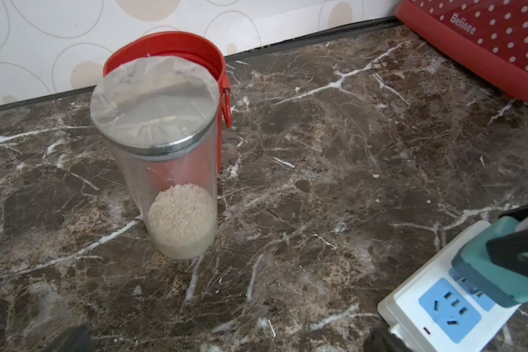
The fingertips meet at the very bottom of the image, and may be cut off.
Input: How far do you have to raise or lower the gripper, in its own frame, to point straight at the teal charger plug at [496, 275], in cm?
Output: 5.1cm down.
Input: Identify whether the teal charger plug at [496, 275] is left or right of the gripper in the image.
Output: Right.
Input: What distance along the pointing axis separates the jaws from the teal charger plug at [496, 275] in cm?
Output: 8.1cm.
